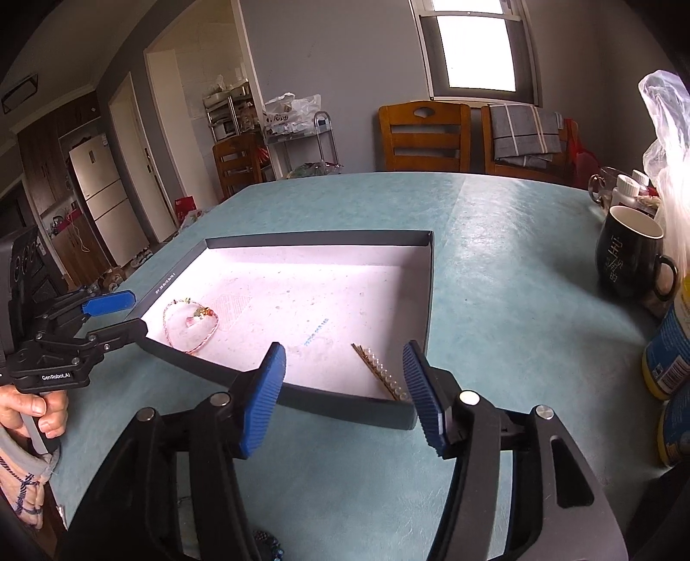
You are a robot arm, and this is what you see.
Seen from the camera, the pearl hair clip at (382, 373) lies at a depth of 17cm.
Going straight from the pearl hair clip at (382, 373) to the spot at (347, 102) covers 132cm.
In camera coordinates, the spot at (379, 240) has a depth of 26cm.
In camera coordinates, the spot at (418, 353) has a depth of 10cm.
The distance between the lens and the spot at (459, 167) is 100cm.
